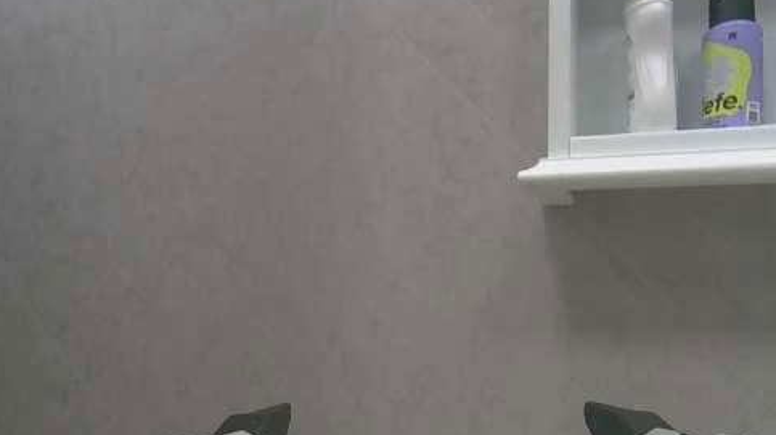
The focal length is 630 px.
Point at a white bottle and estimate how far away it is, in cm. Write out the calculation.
Pixel: (651, 5)
Endpoints: (629, 48), (673, 46)
Size in pixels = √((673 - 629)² + (48 - 46)²) = 44 px
Physical size ≈ 3.4 cm
Distance from the camera = focal length · physical size / size in pixels = 630 · 3.4 / 44 = 48.7 cm
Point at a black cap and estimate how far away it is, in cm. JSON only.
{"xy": [733, 4], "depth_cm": 49.8}
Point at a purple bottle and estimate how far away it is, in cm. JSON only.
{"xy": [733, 44], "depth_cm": 49.4}
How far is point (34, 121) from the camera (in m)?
0.851
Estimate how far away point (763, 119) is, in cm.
53.9
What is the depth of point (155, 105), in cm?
77.8
